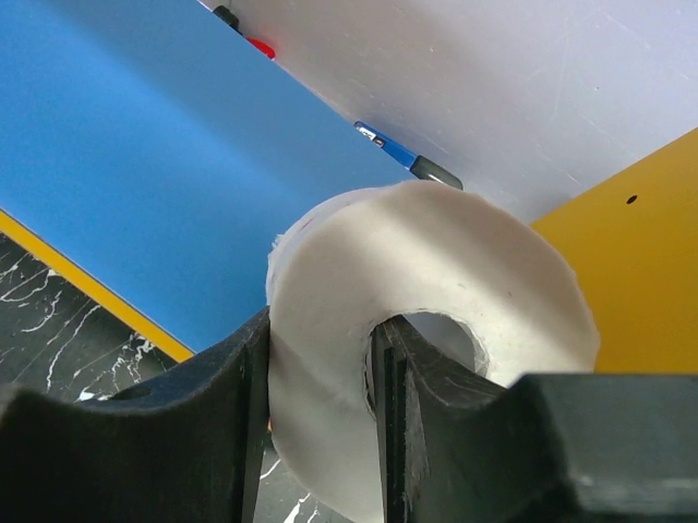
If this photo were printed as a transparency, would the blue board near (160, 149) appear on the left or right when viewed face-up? left
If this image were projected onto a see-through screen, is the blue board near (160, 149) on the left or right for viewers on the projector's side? left
